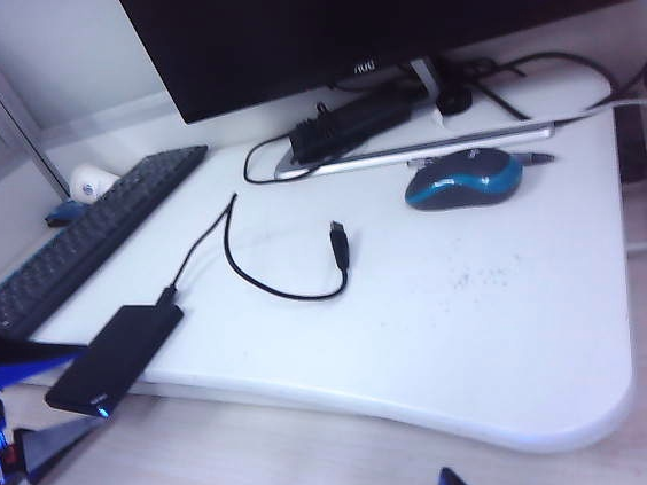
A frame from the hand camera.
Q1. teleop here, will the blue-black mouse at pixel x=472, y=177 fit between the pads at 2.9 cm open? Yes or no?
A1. no

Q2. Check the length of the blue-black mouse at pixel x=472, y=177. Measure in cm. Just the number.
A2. 9.2

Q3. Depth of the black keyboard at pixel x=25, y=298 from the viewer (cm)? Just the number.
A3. 61.4

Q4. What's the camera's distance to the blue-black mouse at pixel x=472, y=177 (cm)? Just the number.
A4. 42.6

